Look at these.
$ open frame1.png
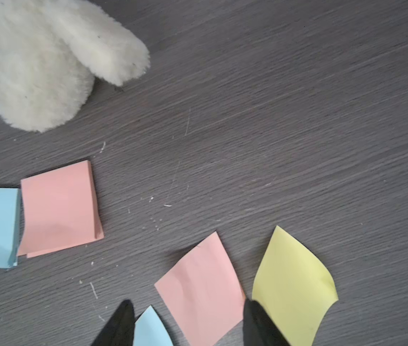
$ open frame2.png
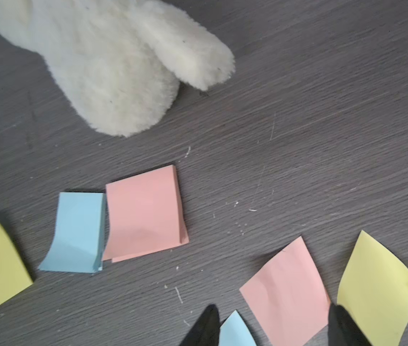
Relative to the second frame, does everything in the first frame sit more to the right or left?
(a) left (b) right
a
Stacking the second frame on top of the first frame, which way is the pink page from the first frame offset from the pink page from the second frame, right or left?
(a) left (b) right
a
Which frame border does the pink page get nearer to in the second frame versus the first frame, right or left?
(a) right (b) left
a
